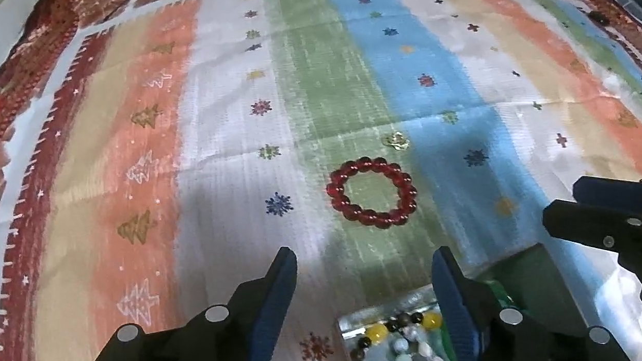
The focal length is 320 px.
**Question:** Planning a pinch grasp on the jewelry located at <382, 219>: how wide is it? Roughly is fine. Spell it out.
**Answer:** Eight centimetres

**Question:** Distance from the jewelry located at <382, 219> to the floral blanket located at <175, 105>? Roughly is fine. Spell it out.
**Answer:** Twenty-six centimetres

